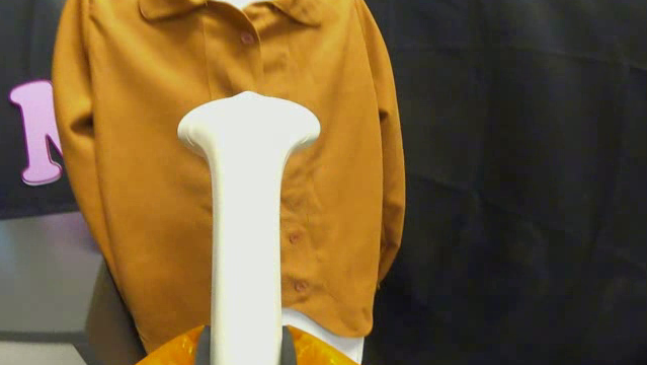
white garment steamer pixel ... [246, 234]
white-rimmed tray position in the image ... can't see any white-rimmed tray
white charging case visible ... N
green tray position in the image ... green tray not found
